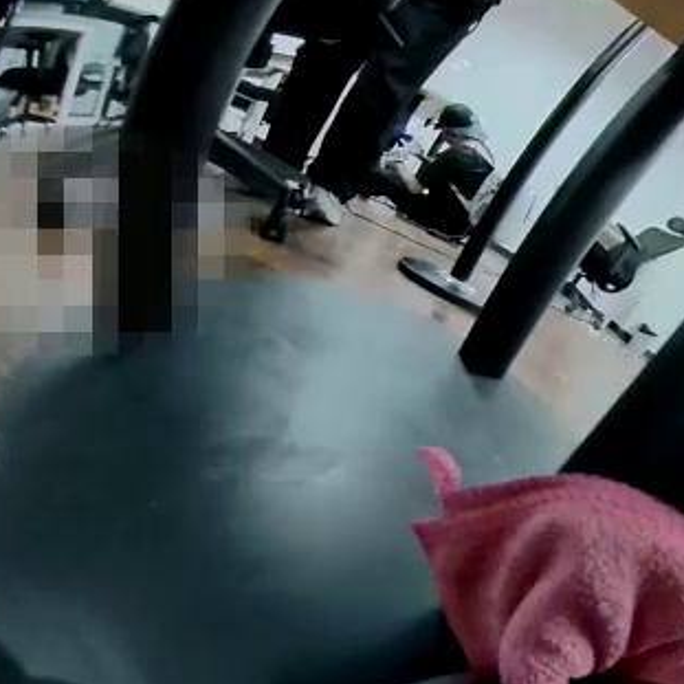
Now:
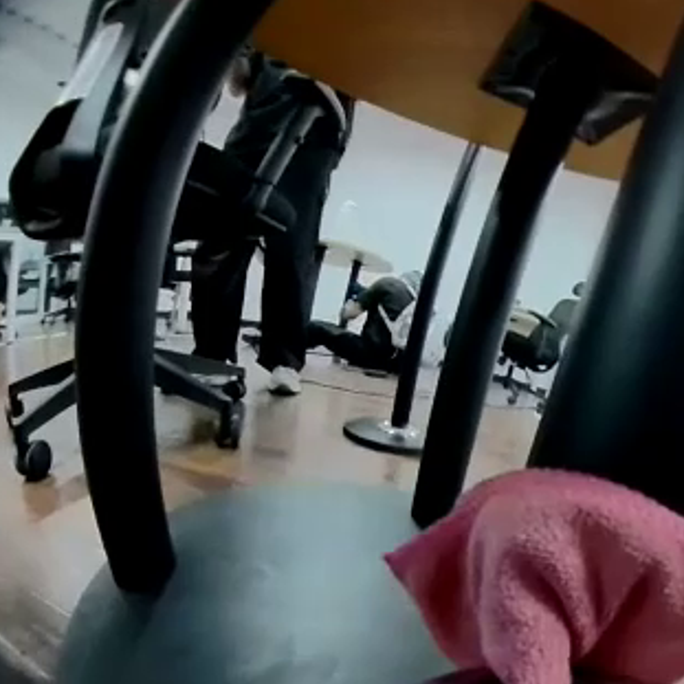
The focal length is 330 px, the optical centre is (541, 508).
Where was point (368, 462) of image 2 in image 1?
[419, 298]
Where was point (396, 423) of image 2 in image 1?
[456, 275]
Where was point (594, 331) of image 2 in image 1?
moved
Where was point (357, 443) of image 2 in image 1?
[411, 278]
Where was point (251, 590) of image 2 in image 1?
[256, 361]
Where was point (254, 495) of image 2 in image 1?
[287, 283]
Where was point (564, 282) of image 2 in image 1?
[664, 209]
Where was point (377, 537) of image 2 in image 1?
[412, 363]
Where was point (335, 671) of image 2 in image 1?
[332, 470]
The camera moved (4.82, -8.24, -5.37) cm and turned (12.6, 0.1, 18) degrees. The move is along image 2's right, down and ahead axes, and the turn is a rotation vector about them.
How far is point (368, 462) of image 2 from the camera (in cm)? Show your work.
In image 1: (419, 298)
Lens distortion: too large to triangulate
Depth by eye ≈ 66.4 cm
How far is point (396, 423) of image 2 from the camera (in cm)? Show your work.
In image 1: (456, 275)
Lens distortion: too large to triangulate
Depth by eye ≈ 84.4 cm
